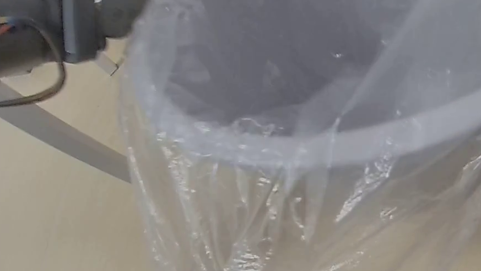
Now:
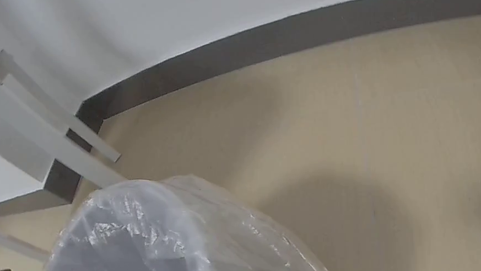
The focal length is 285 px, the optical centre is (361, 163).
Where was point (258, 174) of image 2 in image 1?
hidden
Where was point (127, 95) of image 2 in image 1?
out of view
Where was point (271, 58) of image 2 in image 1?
out of view
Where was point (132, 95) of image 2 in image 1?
out of view
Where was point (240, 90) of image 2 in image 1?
out of view
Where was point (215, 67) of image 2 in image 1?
out of view
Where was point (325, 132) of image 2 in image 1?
out of view
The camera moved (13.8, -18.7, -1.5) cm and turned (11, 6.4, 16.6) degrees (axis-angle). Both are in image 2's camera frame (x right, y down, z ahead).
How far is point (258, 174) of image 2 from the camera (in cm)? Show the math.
Match in image 1: hidden, so can't triangulate
Depth ~ 48.3 cm
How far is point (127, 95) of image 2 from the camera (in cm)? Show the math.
Match in image 1: out of view, so can't triangulate
Depth ~ 64.3 cm
